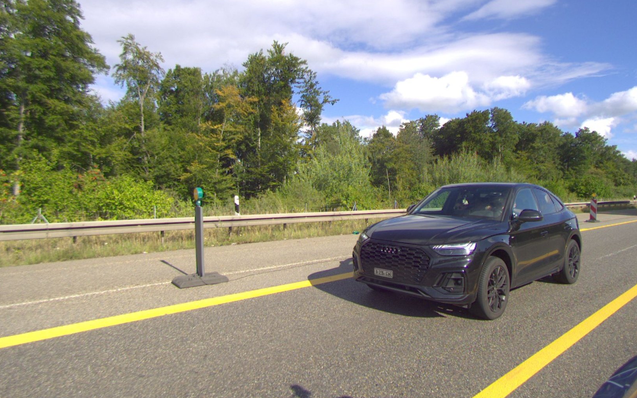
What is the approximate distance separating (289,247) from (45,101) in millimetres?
34671

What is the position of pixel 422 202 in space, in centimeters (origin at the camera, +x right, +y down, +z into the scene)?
(169, 5, 639)

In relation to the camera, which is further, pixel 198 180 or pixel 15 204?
pixel 198 180

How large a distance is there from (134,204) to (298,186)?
53.3ft

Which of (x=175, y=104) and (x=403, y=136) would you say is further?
(x=403, y=136)

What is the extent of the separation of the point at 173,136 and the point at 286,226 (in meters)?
48.4

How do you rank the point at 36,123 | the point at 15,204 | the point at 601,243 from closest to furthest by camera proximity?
the point at 601,243 < the point at 15,204 < the point at 36,123

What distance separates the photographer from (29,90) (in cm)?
3910

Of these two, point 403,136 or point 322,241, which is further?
point 403,136

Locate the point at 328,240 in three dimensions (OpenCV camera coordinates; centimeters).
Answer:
(29, 115, 1137)

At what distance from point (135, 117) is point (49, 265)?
50.1 meters

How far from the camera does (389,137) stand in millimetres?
72220

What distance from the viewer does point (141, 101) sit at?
1953 inches

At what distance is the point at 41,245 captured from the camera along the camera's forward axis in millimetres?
8378

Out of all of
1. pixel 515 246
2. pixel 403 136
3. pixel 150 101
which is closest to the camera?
pixel 515 246

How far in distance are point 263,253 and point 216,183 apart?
35.6m

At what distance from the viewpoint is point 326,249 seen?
31.7 ft

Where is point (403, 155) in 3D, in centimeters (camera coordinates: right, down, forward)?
(1551, -768, 7096)

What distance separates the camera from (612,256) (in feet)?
29.6

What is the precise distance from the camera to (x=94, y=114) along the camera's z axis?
34.4 metres

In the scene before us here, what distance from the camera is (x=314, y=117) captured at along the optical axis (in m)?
73.4

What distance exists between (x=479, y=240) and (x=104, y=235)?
9.19 m

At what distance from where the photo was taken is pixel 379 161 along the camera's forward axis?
6299 cm
